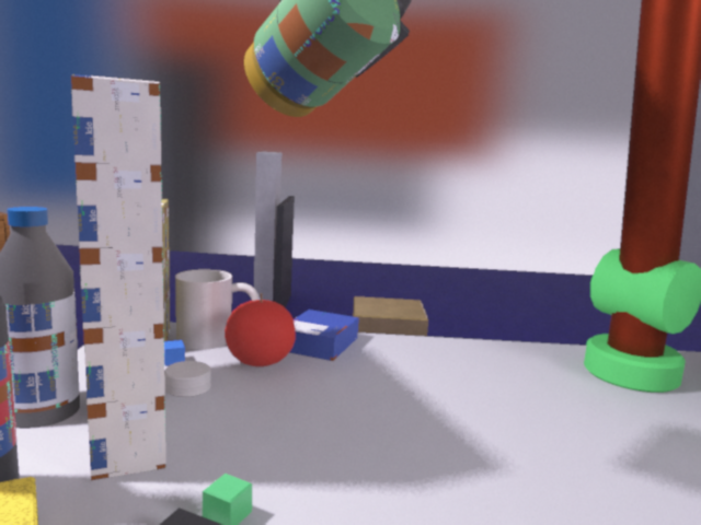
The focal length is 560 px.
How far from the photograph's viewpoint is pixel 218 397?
565mm

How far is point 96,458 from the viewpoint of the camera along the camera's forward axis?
0.418 m

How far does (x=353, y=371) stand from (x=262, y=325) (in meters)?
0.121

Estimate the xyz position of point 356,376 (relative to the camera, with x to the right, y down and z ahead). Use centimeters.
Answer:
(0.7, 13.0, 63.3)

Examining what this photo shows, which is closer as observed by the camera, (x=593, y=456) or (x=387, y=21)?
(x=387, y=21)

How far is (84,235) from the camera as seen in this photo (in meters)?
0.382

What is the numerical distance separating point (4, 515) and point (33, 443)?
5.71 inches

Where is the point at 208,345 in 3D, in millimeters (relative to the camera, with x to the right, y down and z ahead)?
(-174, 102, 688)

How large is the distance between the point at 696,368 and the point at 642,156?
12.00 inches

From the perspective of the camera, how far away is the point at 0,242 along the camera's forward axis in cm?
140.8

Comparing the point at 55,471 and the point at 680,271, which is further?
the point at 680,271

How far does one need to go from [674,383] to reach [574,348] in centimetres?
14.5

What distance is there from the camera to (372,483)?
43.7 centimetres

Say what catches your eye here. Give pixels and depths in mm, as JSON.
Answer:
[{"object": "cylinder", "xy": [187, 378], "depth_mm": 557}, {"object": "block", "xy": [228, 500], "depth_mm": 371}, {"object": "bottle", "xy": [39, 322], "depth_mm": 473}, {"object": "box", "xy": [323, 334], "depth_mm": 677}]

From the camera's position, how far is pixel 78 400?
1.715ft

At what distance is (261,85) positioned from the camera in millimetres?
381

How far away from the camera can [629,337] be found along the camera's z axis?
650mm
